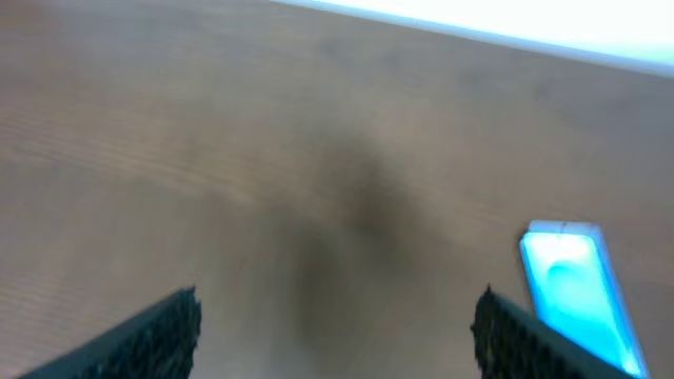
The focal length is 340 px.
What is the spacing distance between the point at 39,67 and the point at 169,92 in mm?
154

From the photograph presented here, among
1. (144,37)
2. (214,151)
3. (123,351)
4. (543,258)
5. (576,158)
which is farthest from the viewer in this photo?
(144,37)

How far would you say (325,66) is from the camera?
0.419 meters

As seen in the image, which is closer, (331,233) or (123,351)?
(123,351)

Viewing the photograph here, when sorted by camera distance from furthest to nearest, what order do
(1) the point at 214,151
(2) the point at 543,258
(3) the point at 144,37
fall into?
1. (3) the point at 144,37
2. (1) the point at 214,151
3. (2) the point at 543,258

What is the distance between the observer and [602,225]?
1.114ft

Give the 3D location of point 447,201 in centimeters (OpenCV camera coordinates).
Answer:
(10.7, 1.2, 34.0)

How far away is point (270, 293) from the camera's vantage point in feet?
0.939

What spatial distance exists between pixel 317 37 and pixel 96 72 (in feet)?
0.870

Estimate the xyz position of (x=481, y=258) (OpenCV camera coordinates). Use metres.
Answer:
(0.131, 0.063, 0.314)

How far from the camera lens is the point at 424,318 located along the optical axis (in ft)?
0.935

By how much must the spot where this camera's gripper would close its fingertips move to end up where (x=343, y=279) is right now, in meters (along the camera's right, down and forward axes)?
(0.004, 0.044, 0.201)

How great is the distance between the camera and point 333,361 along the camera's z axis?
0.868 ft

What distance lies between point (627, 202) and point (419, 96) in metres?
0.247

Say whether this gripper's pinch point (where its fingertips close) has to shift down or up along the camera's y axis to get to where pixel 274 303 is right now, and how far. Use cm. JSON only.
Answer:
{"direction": "down", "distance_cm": 6.0}

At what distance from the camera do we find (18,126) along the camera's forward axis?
34.7 cm

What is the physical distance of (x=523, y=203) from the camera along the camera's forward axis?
0.345 m

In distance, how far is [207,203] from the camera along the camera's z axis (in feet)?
1.053

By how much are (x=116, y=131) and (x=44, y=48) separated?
166 mm

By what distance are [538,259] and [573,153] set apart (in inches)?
6.01

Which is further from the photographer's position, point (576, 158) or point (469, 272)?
point (576, 158)

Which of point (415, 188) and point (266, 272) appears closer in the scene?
point (266, 272)

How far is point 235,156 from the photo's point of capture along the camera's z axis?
34.8 cm

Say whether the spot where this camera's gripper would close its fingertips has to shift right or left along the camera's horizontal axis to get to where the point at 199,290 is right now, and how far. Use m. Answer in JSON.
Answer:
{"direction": "left", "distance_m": 0.116}

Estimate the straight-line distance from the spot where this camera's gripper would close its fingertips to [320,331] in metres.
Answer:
0.197

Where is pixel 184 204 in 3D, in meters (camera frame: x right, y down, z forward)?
(-0.145, 0.014, 0.319)

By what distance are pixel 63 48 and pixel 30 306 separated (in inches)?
12.06
